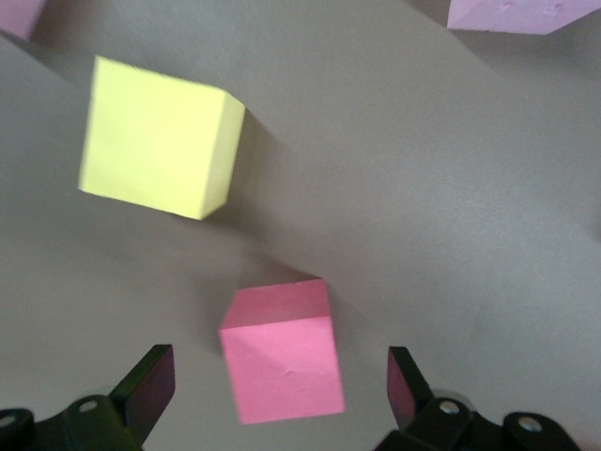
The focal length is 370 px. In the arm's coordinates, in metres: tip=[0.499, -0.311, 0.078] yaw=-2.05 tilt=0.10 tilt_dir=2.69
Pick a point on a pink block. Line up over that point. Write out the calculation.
Pink block: at (276, 334)
Spot straight below the gripper: (283, 338)
Gap right in the image ≈ -0.003 m
Gap up in the image ≈ 0.002 m
Image right, in the arm's axes = (cos(yaw), sin(yaw)) = (cos(-2.05), sin(-2.05)) = (-0.461, -0.887)
Image up, in the arm's axes = (-sin(yaw), cos(yaw)) = (0.887, -0.461)
Move = gap right * image right + gap up * image up = -0.003 * (-0.461, -0.887) + 0.002 * (0.887, -0.461) = (0.003, 0.002) m
Target = tip + move = (0.499, -0.311) + (0.003, 0.002) = (0.502, -0.309) m
Length of the move = sqrt(0.003^2 + 0.002^2) = 0.004 m
Lined up before the move (within 0.02 m)? 0.004 < 0.02, so yes
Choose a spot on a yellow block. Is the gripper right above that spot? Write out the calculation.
Yellow block: at (161, 141)
Spot straight below the gripper: (283, 338)
Gap right in the image ≈ -0.054 m
Gap up in the image ≈ 0.102 m
Image right, in the arm's axes = (cos(yaw), sin(yaw)) = (cos(-2.05), sin(-2.05)) = (-0.461, -0.887)
Image up, in the arm's axes = (-sin(yaw), cos(yaw)) = (0.887, -0.461)
Move = gap right * image right + gap up * image up = -0.054 * (-0.461, -0.887) + 0.102 * (0.887, -0.461) = (0.115, 0.001) m
Target = tip + move = (0.499, -0.311) + (0.115, 0.001) = (0.614, -0.310) m
Length of the move = sqrt(0.115^2 + 0.001^2) = 0.115 m
Lined up (within 0.02 m)? 0.115 >= 0.02, so no
